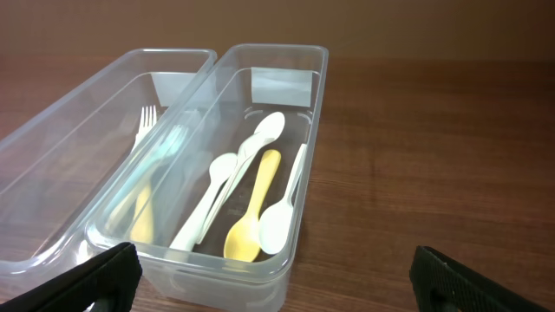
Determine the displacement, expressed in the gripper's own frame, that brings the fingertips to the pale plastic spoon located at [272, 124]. The TCP reaches the pale plastic spoon located at [272, 124] after a tool-frame translation of 1 centimetre left, 5 centimetres down and 29 centimetres forward.
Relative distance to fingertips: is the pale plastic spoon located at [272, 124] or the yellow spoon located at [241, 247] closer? Go with the yellow spoon.
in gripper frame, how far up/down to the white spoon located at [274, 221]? The up/down offset of the white spoon located at [274, 221] from the tool axis, in the end effector's frame, is 10 centimetres down.
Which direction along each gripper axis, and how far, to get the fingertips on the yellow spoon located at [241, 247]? In gripper coordinates, the offset from the fingertips to the yellow spoon located at [241, 247] is 3 centimetres left, 11 centimetres down and 12 centimetres forward.
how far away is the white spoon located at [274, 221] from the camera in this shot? The white spoon located at [274, 221] sits about 27 centimetres away.
